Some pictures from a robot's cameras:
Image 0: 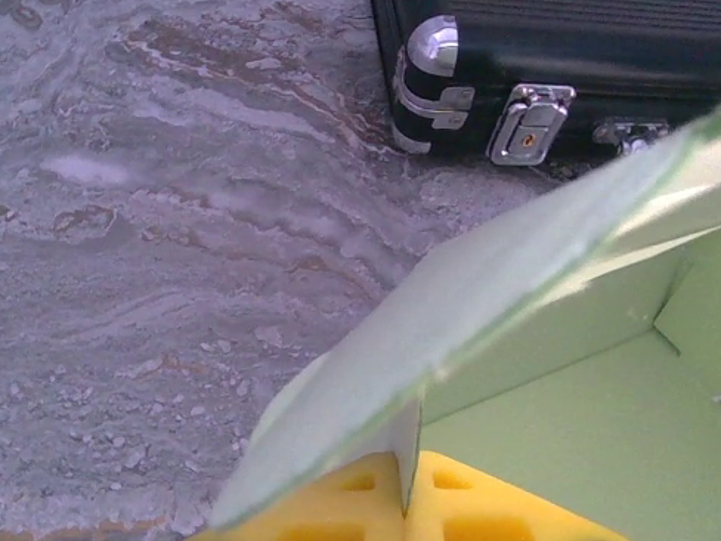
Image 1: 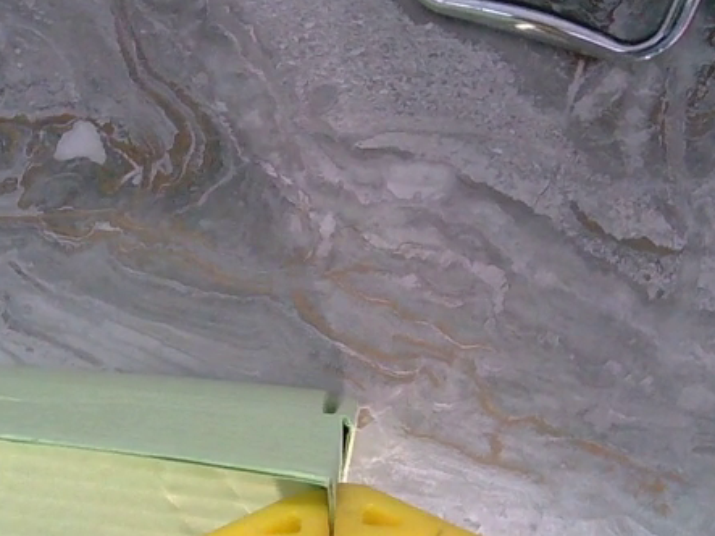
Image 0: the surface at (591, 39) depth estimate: 21.7 centimetres
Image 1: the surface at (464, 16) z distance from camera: 24.3 centimetres
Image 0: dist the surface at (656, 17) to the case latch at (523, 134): 7.3 centimetres
